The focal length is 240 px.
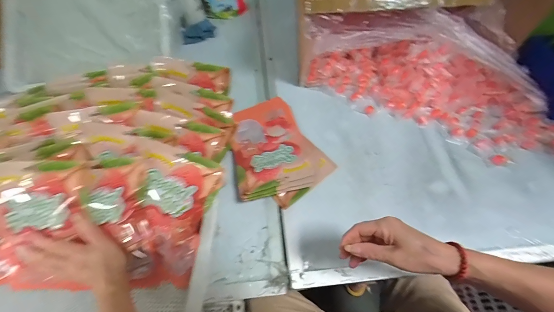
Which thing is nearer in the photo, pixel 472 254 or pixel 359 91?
pixel 472 254

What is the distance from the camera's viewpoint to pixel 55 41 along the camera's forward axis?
2.467 ft

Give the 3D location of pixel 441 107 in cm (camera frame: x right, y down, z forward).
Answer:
(46.7, -13.6, 68.7)

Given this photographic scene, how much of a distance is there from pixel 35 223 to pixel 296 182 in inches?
16.78

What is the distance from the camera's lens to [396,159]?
0.553 m

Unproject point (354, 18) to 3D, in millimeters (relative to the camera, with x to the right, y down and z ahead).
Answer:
(194, -347, 610)

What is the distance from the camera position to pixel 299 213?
19.43 inches

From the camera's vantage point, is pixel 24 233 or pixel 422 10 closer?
pixel 24 233

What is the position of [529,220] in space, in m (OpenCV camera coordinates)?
(0.487, 0.124, 0.467)

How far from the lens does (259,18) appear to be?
3.124 ft

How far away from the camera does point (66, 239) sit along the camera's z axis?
36.8 cm

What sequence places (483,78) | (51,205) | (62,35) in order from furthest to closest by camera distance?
(62,35)
(483,78)
(51,205)

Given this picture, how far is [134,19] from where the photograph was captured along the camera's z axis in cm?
68.7

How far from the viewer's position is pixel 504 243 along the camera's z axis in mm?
444

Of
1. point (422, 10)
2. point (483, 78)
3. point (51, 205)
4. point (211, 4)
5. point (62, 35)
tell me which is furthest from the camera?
point (211, 4)

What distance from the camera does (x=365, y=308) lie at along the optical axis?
3.196 feet

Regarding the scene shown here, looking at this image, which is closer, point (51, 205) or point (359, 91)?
point (51, 205)

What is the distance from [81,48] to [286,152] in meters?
0.760

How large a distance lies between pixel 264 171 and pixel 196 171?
16.5 cm

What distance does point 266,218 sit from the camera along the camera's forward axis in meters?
0.486

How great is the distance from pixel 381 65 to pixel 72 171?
722 mm

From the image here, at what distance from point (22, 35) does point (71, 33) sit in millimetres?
123

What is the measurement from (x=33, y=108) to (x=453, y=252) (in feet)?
2.139
